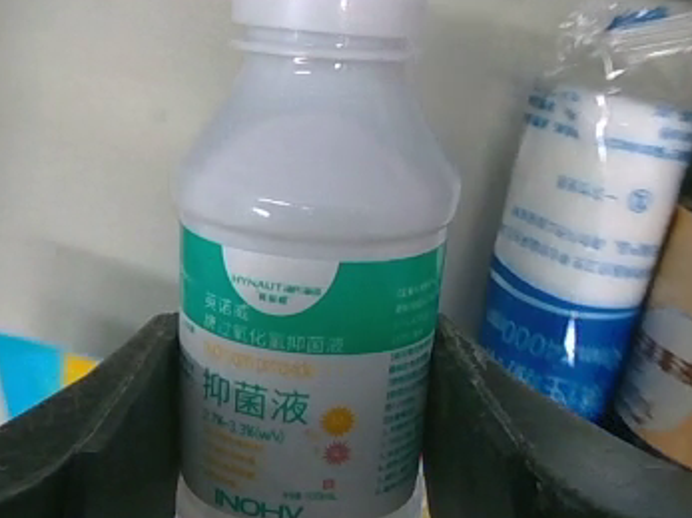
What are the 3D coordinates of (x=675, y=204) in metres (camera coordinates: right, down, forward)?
(0.066, -0.011, 0.160)

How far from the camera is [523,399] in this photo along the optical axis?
0.100m

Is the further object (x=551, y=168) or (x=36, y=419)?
(x=551, y=168)

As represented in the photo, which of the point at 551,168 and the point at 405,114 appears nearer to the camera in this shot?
the point at 405,114

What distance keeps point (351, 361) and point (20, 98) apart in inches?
5.21

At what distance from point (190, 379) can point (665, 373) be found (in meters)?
0.099

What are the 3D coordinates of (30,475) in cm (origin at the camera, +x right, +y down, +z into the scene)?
(-3.0, 2.0, 7.2)

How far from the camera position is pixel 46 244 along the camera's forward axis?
0.679 feet

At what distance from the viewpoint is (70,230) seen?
0.673 feet

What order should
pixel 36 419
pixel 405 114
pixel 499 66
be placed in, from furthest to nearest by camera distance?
1. pixel 499 66
2. pixel 405 114
3. pixel 36 419

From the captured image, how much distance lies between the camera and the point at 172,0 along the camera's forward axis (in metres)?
0.186

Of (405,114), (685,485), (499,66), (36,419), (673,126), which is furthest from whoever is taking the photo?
(499,66)

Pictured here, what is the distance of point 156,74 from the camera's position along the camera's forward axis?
7.55 inches

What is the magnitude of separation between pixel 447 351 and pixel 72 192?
0.123 metres

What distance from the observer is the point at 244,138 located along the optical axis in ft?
0.356

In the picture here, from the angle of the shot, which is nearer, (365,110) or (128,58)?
(365,110)

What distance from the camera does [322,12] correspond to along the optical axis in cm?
10.4

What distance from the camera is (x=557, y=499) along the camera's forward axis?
66 mm

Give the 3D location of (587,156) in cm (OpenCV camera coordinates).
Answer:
(4.5, -1.9, 14.9)

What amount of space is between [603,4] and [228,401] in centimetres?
10.6

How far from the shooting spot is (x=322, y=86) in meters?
0.108

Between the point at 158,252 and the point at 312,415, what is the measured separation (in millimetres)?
104

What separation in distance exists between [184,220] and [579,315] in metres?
0.086
